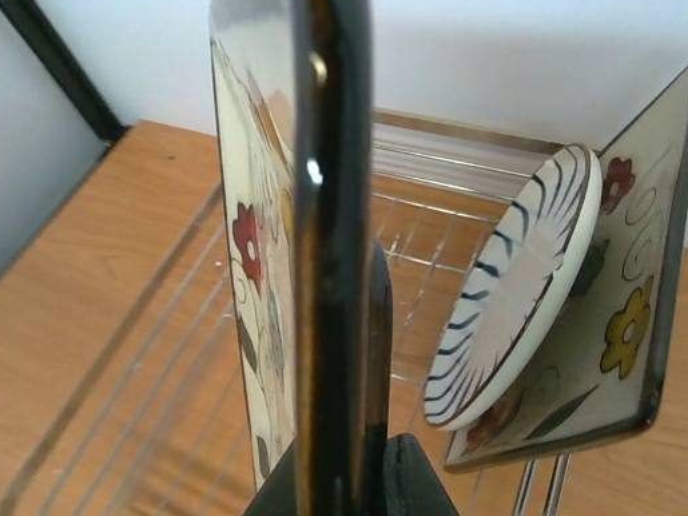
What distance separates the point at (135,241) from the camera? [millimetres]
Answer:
575 millimetres
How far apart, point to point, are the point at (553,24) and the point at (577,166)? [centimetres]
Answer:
11.0 centimetres
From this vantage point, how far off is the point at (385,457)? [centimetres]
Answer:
8.2 centimetres
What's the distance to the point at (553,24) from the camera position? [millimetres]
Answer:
348 millimetres
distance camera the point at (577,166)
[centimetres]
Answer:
30.5 centimetres
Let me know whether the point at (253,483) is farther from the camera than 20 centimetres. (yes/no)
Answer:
yes
